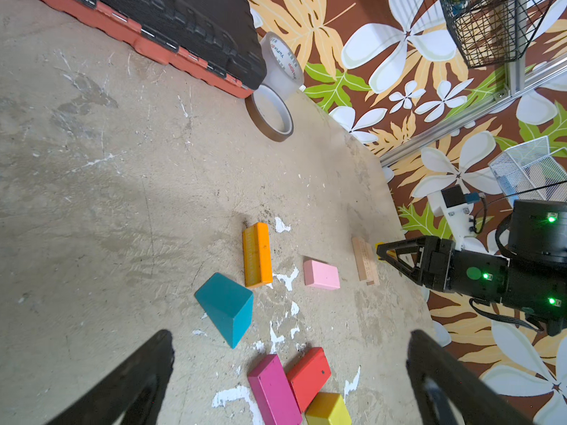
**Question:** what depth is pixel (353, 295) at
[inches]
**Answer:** approx. 15.3 in

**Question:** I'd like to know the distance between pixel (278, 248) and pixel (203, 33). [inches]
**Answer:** approx. 9.3 in

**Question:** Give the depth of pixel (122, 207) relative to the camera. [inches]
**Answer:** approx. 7.5 in

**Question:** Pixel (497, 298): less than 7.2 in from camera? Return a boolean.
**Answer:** false

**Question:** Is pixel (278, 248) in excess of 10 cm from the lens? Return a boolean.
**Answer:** true

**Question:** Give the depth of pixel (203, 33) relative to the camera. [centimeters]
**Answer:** approx. 24.8 cm

